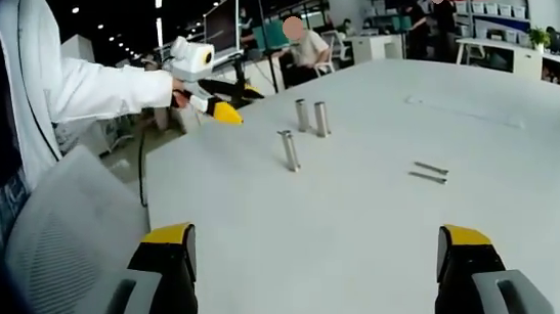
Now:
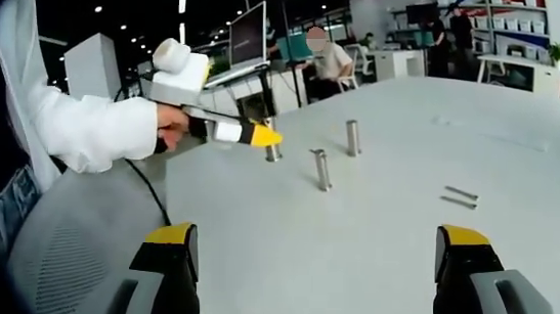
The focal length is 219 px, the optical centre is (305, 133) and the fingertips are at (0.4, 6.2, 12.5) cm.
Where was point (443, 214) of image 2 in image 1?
[413, 190]
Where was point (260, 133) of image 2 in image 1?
[222, 109]
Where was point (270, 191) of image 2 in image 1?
[241, 174]
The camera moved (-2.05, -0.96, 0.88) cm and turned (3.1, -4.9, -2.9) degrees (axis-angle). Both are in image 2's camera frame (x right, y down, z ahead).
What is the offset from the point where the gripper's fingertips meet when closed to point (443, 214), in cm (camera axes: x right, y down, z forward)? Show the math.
Match in image 1: (413, 190)
Lens distortion: too large to triangulate
Depth: about 21.0 cm
Right of the camera: about 16.6 cm
Down from the camera: about 9.8 cm
From the fingertips = (right, down, depth) - fingertips = (16.6, 9.8, 21.0) - (0.4, 6.2, 12.5) = (16.2, 3.6, 8.5) cm
Between the fingers? no
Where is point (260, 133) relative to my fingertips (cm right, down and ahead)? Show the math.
Match in image 1: (222, 109)
Lens distortion: too large to triangulate
Depth: about 26.9 cm
Right of the camera = (x - centre x) * depth / focal length = (260 - 305) * 26.9 / 219 = -5.5 cm
Down from the camera = (y - centre y) * depth / focal length = (133 - 133) * 26.9 / 219 = 0.0 cm
From the fingertips = (right, down, depth) - fingertips = (-5.5, 0.0, 26.9) - (0.4, 6.2, 12.5) = (-5.9, -6.2, 14.4) cm
Between the fingers? no
